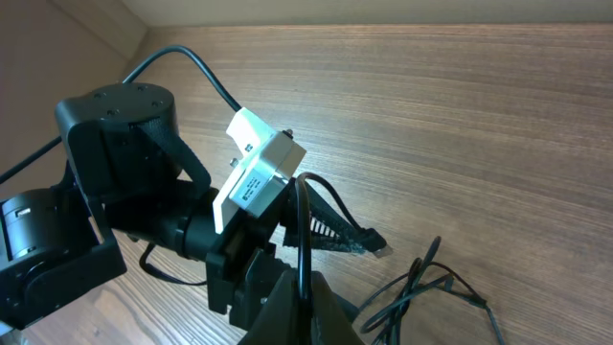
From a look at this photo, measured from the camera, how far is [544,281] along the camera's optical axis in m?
0.320

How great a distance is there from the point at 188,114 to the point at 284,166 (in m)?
0.552

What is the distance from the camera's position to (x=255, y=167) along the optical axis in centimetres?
17.7

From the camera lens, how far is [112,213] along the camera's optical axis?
0.235 m

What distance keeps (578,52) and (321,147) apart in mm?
350

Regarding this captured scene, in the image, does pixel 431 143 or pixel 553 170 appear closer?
pixel 553 170

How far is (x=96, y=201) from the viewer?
20.6 cm

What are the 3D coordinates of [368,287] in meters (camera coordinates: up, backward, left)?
(-0.147, -0.392, -0.082)

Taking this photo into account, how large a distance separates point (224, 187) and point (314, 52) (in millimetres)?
442

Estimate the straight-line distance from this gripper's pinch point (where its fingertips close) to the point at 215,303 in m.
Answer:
0.145

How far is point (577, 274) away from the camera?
312 millimetres

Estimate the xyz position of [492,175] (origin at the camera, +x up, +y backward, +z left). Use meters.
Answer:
(-0.005, -0.375, -0.230)

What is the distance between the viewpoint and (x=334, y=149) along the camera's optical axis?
481 millimetres

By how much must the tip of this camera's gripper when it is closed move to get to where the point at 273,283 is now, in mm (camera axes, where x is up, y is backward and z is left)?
(-35, -99, 18)

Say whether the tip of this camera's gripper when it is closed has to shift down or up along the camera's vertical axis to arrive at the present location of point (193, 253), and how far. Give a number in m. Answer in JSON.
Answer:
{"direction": "down", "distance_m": 0.025}

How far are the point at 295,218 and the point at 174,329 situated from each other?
0.370 meters

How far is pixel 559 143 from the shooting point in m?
0.356

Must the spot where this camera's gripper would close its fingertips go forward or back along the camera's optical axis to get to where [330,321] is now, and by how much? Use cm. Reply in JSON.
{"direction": "back", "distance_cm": 3.2}

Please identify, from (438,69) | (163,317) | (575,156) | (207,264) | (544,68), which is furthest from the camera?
(163,317)

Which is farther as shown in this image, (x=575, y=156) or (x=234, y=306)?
(x=575, y=156)

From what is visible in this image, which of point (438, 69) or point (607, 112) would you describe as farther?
point (438, 69)

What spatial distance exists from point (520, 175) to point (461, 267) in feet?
0.424

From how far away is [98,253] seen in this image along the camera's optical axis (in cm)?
20.6

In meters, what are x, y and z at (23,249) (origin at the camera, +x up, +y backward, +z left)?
(-0.047, -0.184, 0.167)

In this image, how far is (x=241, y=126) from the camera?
203 millimetres

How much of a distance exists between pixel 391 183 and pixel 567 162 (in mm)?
196

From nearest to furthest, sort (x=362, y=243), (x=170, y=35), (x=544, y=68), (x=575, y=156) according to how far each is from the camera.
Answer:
(x=362, y=243)
(x=575, y=156)
(x=544, y=68)
(x=170, y=35)
